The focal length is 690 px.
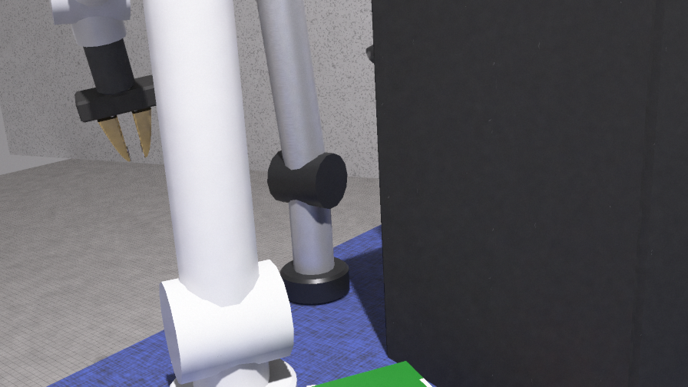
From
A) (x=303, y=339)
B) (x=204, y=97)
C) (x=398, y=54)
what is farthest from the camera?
(x=303, y=339)

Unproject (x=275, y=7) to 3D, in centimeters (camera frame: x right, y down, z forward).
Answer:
(-7.6, -20.5, 75.8)

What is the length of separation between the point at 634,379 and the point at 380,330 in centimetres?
34.5

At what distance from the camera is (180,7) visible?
0.510 meters

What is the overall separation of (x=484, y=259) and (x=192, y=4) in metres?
0.311

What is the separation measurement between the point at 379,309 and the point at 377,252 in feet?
0.632

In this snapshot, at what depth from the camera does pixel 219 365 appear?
0.584m

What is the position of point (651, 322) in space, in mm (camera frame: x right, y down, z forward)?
(215, 90, 481)

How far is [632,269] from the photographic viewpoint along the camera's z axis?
0.468m

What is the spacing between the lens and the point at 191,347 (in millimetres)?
565

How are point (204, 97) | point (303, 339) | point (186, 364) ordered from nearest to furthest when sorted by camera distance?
1. point (204, 97)
2. point (186, 364)
3. point (303, 339)

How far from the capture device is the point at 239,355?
0.587m

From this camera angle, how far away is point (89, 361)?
2.145 metres

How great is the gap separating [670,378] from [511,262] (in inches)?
5.63

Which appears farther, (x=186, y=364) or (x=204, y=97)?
(x=186, y=364)

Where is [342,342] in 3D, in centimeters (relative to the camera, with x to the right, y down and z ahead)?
(-0.2, 16.6, 76.8)

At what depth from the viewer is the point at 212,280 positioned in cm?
57.2

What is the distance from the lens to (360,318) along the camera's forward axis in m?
0.824

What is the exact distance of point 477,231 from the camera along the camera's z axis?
0.581 meters

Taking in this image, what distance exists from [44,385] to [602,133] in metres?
1.975

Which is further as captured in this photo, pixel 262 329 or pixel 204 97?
pixel 262 329

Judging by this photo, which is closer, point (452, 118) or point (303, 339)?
point (452, 118)

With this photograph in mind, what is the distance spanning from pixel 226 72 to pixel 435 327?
1.010 feet
